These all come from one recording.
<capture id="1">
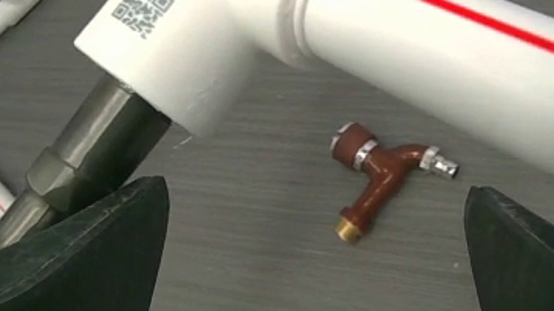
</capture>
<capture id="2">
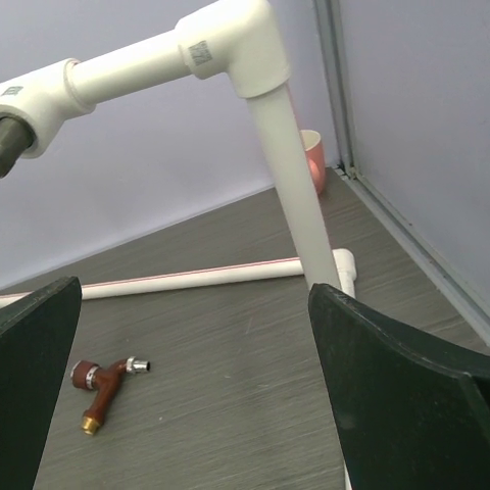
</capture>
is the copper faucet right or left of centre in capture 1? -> right
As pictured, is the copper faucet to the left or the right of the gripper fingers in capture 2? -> left
